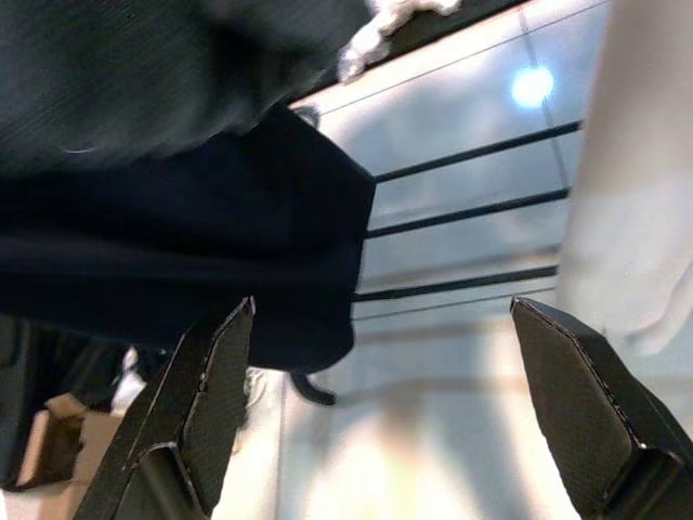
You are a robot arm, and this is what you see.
Question: Does pixel column 638, row 495 appear closer to the camera than pixel column 375, row 368 in this picture?
[A] No
[B] Yes
Answer: B

Question: the depth at pixel column 691, row 369?
[A] 123.8 centimeters
[B] 55.8 centimeters
[C] 184.5 centimeters
[D] 83.1 centimeters
Answer: B

Question: I'd like the distance from the camera to pixel column 527, row 40.
[A] 185.2 centimeters
[B] 373.5 centimeters
[C] 91.8 centimeters
Answer: C

Question: How far does pixel column 463, row 205 lie from the point of view of this shot?
[A] 82.7 centimeters
[B] 51.1 centimeters
Answer: A

Question: For this image, determine the depth of pixel column 433, row 432.
[A] 70.8 centimeters
[B] 101.4 centimeters
Answer: A

Question: Estimate the distance from the camera to pixel column 395, row 323.
[A] 44.5 centimeters
[B] 80.9 centimeters
Answer: B

